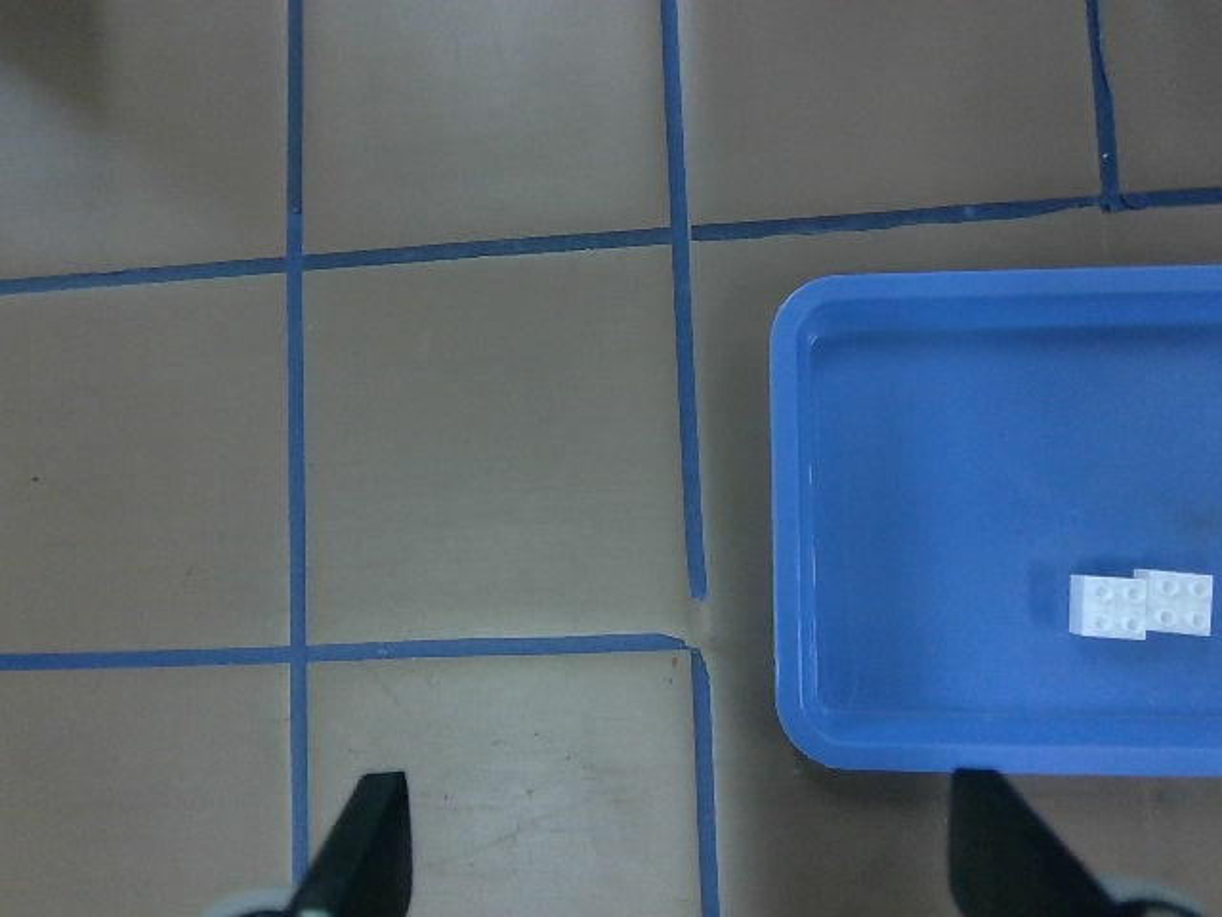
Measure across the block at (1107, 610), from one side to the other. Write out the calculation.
True size ~ 3.1 cm
Edges: (1106, 636), (1109, 577)
Apparent size = sqrt((1109 - 1106)**2 + (636 - 577)**2) = 59 px
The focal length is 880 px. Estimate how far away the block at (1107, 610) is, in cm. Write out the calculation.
Distance from the camera = focal length * true size / apparent size = 880 * 3.1 / 59 = 46.2 cm
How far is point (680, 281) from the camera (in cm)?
53.0
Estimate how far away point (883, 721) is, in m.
0.491
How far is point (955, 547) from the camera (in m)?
0.497
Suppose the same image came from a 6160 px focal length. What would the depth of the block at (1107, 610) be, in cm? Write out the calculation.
Distance from the camera = focal length * true size / apparent size = 6160 * 3.1 / 59 = 323.7 cm
